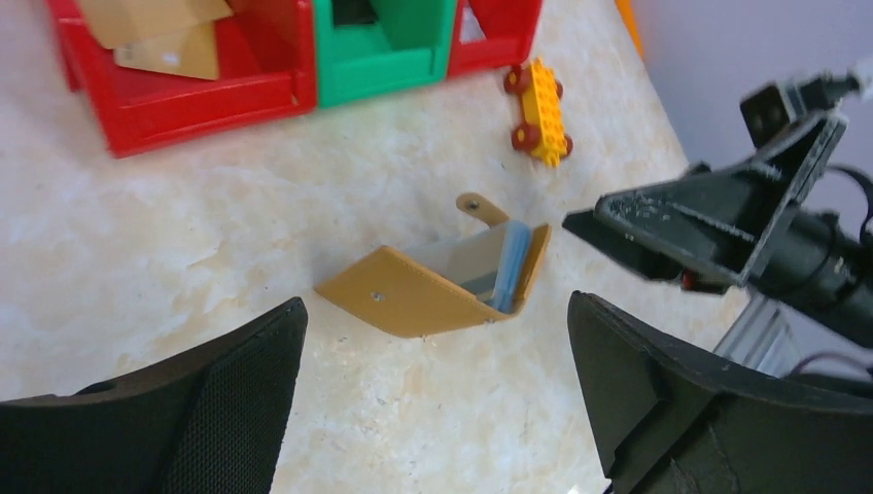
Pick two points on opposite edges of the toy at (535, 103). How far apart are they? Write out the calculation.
Actual size ≈ 10.4 cm
Endpoints: (528, 65), (546, 164)
Size in pixels = √((546 - 528)² + (164 - 65)²) = 101 px
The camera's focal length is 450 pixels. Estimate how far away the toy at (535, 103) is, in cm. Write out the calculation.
Depth = focal length · actual size / size in pixels = 450 · 10.4 / 101 = 46.3 cm
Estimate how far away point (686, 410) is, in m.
0.079
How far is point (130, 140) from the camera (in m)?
0.224
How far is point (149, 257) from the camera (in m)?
0.245
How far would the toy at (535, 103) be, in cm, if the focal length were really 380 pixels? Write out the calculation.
Depth = focal length · actual size / size in pixels = 380 · 10.4 / 101 = 39.1 cm
